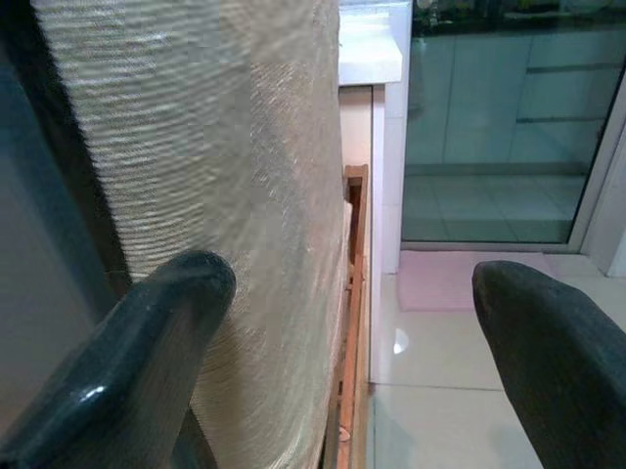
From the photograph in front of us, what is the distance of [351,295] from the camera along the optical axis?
0.422 metres

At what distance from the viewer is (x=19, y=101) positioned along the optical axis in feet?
0.278

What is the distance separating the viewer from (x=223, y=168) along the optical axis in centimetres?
10.0

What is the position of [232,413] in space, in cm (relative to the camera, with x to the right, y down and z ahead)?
(-2.7, 6.0, 13.5)

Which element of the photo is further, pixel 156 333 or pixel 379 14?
pixel 379 14

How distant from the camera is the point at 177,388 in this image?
7.2 centimetres

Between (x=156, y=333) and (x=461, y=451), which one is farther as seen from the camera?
(x=461, y=451)

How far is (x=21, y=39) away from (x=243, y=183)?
5.6 cm

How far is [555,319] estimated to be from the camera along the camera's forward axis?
0.229ft

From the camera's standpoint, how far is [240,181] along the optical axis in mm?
109

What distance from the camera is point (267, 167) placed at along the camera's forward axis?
0.422 ft

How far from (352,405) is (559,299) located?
258 millimetres

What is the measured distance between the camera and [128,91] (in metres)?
0.079

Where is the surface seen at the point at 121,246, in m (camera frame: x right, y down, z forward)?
(-0.046, 0.002, 0.096)

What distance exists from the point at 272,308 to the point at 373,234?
630 millimetres

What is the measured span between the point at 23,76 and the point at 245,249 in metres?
0.065

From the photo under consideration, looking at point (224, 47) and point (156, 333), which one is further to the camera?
point (224, 47)

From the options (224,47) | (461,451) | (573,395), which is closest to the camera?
(573,395)

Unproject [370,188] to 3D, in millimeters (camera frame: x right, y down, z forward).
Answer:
(104, -92, 715)

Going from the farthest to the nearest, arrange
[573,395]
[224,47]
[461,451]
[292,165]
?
[461,451]
[292,165]
[224,47]
[573,395]

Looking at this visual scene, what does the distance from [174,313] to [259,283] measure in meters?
0.058

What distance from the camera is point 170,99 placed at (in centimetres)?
8.3
